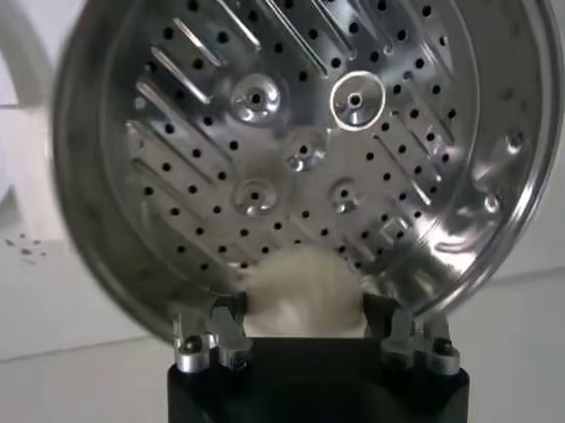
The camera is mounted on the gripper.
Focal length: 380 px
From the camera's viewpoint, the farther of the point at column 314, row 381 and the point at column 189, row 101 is the point at column 189, row 101.
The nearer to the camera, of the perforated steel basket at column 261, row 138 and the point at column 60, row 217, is the point at column 60, row 217.
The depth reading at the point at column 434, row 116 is 0.29 m.
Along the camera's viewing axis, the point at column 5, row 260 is 0.43 m out.
